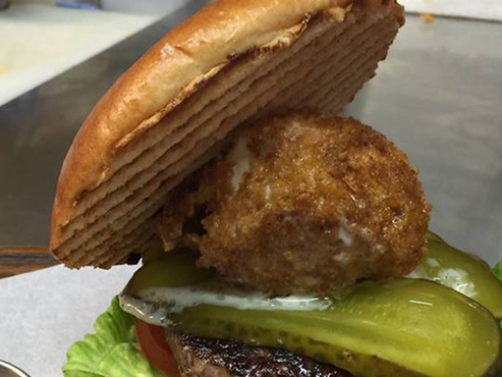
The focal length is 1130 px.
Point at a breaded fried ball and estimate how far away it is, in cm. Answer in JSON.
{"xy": [302, 207], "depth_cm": 32.4}
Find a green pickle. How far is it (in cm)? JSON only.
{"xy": [359, 322], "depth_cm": 32.4}
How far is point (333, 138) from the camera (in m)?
0.335
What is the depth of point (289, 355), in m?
0.329
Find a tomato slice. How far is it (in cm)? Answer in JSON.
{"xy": [157, 349], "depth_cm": 35.6}
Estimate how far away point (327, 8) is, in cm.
31.4
